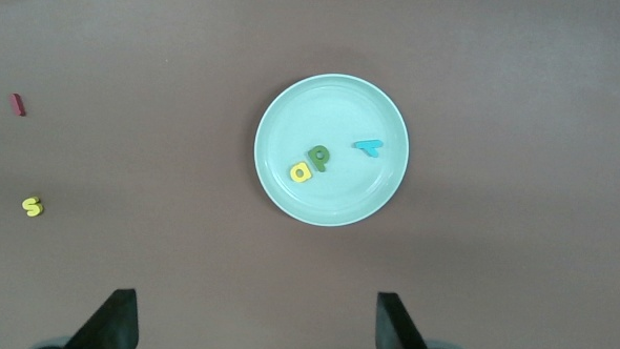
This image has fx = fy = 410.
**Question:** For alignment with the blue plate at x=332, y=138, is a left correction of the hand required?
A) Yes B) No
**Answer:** B)

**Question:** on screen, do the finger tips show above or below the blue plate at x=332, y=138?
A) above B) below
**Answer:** B)

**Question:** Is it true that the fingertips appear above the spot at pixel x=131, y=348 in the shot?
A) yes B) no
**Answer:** A)

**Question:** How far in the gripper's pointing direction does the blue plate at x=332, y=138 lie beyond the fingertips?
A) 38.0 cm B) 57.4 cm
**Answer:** A)

